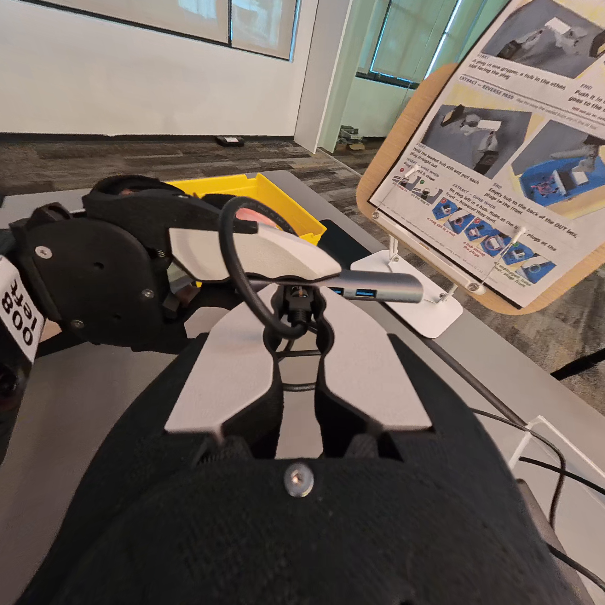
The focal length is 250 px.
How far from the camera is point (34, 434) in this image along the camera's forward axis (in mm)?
254

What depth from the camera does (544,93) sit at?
0.312 metres

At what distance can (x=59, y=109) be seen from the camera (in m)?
1.895

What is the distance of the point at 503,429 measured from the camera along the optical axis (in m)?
0.381

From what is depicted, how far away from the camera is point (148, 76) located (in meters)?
2.082

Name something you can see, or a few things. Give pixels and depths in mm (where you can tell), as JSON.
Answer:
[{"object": "yellow plastic bin", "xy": [278, 203]}, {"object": "grey table", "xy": [81, 409], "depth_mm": 276}, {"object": "black USB plug", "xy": [298, 304], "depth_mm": 127}]

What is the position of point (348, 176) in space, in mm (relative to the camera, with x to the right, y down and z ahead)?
(544, -1474, 2973)

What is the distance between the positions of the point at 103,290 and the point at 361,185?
0.452 m

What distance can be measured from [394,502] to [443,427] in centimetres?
2.5

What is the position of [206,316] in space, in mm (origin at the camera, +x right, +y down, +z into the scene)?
(-54, 8, 144)

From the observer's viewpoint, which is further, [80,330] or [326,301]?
[80,330]

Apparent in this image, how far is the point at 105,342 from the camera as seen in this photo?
0.463 feet

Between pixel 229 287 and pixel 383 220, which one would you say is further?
pixel 383 220

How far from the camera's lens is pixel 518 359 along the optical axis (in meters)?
0.491

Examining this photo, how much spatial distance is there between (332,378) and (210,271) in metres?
0.087

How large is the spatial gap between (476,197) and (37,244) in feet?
1.508

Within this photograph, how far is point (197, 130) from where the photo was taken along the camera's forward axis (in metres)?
2.564

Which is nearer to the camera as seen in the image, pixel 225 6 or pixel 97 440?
pixel 97 440
